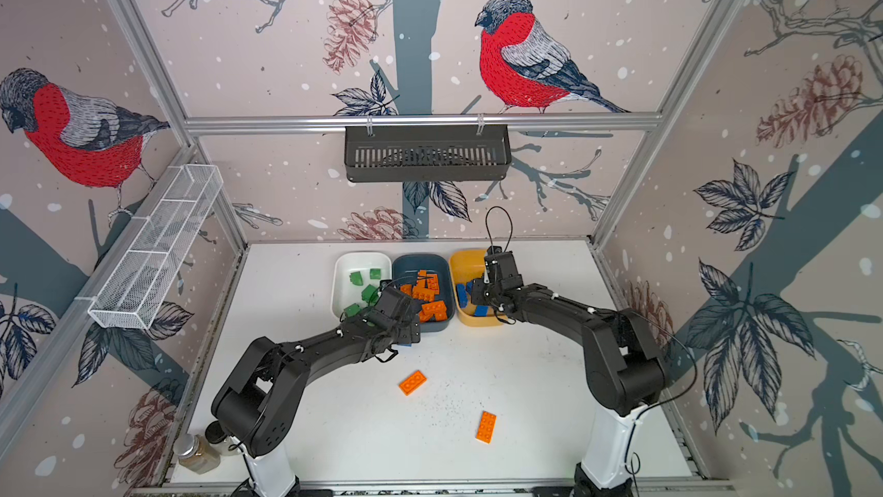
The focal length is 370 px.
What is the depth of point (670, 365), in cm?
94.7
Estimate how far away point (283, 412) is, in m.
0.472
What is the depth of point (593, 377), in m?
0.552
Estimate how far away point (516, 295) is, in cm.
73.2
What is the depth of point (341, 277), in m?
1.119
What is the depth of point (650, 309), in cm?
101.9
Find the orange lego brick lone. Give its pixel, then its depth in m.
(487, 421), 0.856 m
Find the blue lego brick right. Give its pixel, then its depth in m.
(463, 305), 1.054 m
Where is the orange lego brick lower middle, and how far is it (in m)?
(437, 308), 1.041 m
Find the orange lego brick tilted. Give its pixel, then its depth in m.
(416, 379), 0.920 m
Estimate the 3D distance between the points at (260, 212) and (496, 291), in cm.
78.8
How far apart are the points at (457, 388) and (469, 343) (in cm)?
13.4
